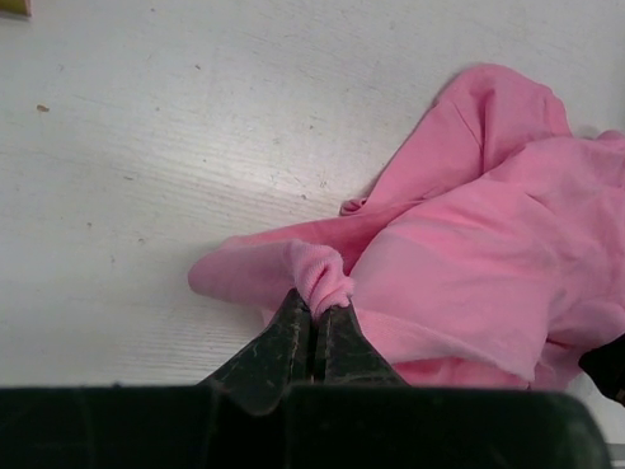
* **camera-to-surface at [191, 28] distance:** 0.366 m
* **range to the surface at [454, 121]:** 0.440 m
* **the surface at [173, 172] range from camera:** 0.360 m
* **camera depth of the surface at [228, 140]:** 0.374 m
* **camera range to the surface at [423, 305]:** 0.351 m
* **depth to the surface at [607, 206]:** 0.472 m
* **true distance the surface at [173, 172] to the surface at [423, 305]:** 0.201 m
* **camera depth of the surface at [202, 0]:** 0.370 m
